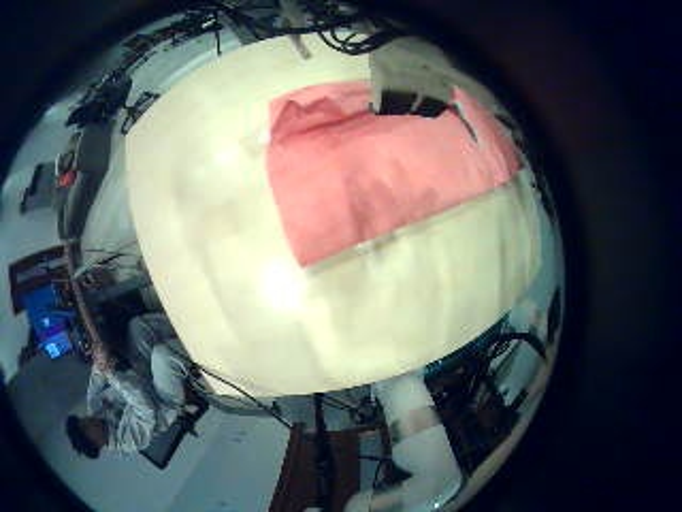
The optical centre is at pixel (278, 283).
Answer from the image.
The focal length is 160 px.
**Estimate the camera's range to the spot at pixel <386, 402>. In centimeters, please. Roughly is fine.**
Approximately 21 cm.

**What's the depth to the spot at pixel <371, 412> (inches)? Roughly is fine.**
Approximately 12 in.

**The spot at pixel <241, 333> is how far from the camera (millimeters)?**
Approximately 267 mm.

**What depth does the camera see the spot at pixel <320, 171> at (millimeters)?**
Approximately 143 mm.

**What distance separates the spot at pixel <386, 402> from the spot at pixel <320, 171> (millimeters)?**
Approximately 380 mm.

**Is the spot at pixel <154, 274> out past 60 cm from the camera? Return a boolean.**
False

